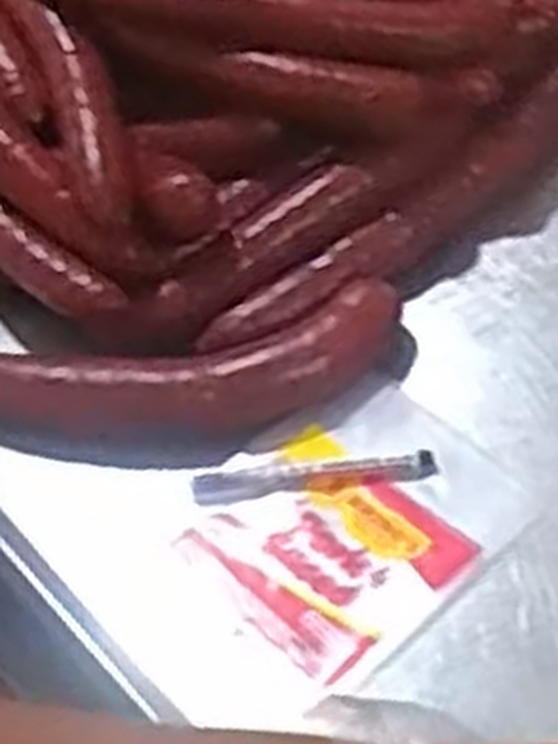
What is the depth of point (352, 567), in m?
0.761
